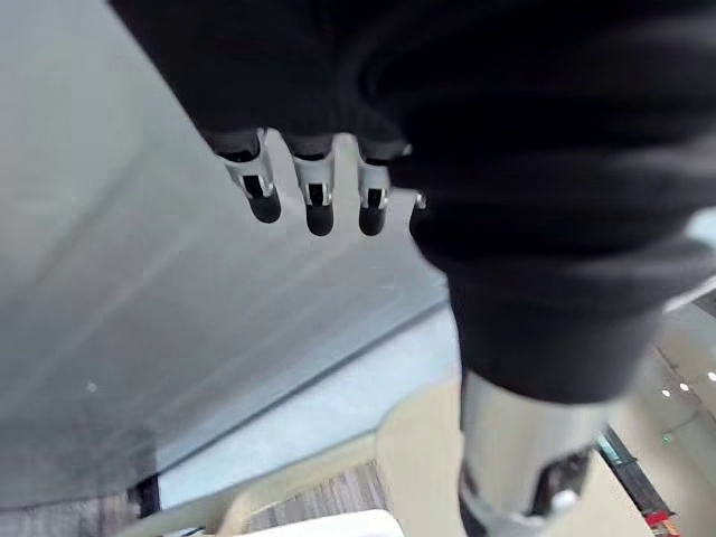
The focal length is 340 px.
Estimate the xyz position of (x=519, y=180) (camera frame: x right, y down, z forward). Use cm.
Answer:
(2.0, -1.2, 4.2)

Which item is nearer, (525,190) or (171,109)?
(525,190)

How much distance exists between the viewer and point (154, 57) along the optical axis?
0.204 ft

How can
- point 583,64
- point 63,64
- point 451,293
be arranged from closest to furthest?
point 583,64
point 451,293
point 63,64

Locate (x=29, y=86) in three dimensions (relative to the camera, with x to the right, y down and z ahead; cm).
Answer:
(-15.6, -8.9, 15.2)

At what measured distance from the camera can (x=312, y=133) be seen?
2.90 inches

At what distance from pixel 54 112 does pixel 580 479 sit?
0.829 feet

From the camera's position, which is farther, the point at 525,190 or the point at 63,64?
the point at 63,64

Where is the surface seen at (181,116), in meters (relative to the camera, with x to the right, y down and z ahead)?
(-0.100, -0.088, 0.181)

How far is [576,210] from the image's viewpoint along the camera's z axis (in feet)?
0.14

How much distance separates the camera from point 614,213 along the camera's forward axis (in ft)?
0.13

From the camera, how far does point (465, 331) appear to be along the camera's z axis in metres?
0.06

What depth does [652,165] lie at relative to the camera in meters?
0.04

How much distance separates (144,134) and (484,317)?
20.7cm

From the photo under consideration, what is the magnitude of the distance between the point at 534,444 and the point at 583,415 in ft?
0.04

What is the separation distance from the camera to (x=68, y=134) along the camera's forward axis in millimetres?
172

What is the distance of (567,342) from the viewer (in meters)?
0.05

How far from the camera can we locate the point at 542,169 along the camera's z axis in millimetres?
41

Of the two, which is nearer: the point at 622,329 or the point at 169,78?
the point at 622,329

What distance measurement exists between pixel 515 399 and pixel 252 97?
77 millimetres

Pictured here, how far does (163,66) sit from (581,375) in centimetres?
9.3

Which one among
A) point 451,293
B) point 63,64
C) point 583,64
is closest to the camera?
point 583,64
